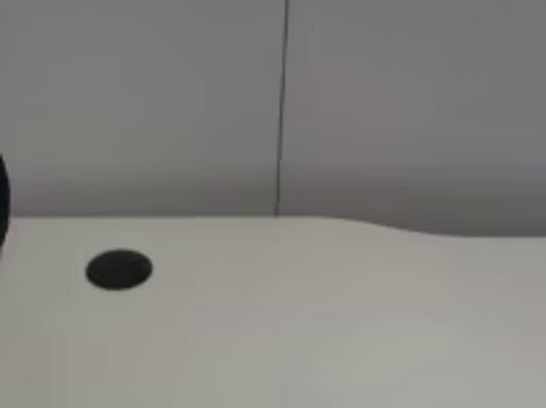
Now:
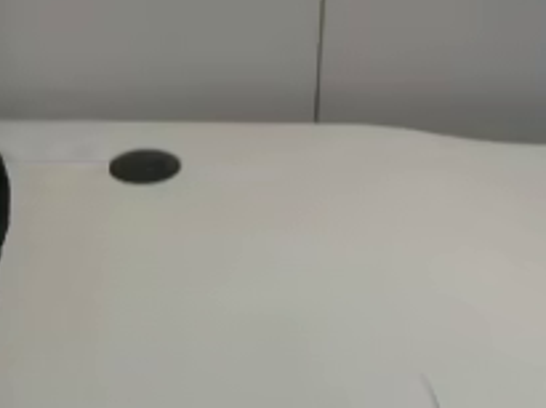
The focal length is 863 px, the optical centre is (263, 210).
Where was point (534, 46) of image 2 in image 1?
[476, 145]
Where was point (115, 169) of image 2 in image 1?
[91, 272]
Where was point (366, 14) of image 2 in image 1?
[322, 119]
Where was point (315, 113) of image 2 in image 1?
[276, 202]
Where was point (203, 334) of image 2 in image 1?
out of view
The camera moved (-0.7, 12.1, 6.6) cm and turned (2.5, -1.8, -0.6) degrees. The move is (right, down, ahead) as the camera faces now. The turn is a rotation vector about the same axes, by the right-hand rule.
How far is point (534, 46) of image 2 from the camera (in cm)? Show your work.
In image 1: (476, 145)
Lens distortion: small
With the camera's turn undone = (476, 145) rotated by (-2.5, 1.8, 0.6) degrees = (505, 185)
Shift in y = 185 - 46 = 139 px
Pixels from centre = 185 - 210 = -25 px
Depth = (focal length * move down - pixels from centre * move ahead) / shift = (863 * 12.1 - (-25) * 6.6) / 139 = (10442.3 - (-165)) / 139 = 10607.3 / 139 = 76.3 cm
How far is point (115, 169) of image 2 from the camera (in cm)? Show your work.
In image 1: (91, 272)
Lens distortion: small
With the camera's turn undone = (91, 272) rotated by (-2.5, 1.8, 0.6) degrees = (118, 308)
Shift in y = 308 - 169 = 139 px
Pixels from centre = 308 - 210 = 98 px
Depth = (focal length * move down - pixels from centre * move ahead) / shift = (863 * 12.1 - 98 * 6.6) / 139 = (10442.3 - 646.8) / 139 = 9795.5 / 139 = 70.5 cm
